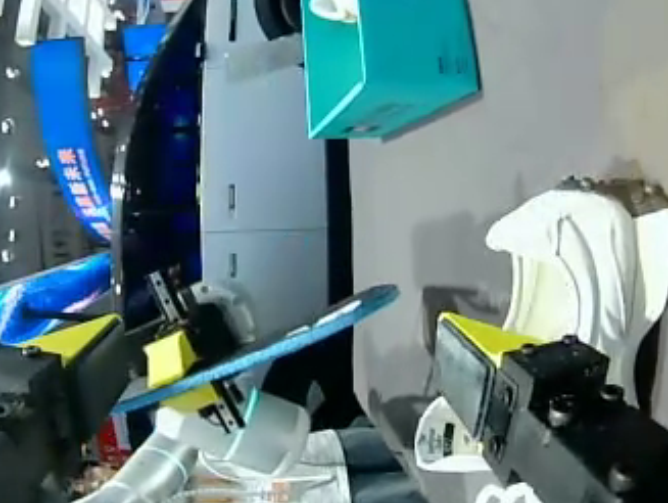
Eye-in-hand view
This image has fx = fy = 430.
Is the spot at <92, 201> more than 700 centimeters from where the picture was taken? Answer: no
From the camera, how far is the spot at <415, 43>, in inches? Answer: Close to 16.6 inches.
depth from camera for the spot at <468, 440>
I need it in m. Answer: That's 0.267 meters.
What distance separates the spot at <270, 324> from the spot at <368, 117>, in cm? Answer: That's roughly 234.0 centimeters.
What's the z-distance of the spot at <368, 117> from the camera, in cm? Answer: Close to 58.2 centimeters.
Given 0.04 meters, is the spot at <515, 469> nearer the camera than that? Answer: no
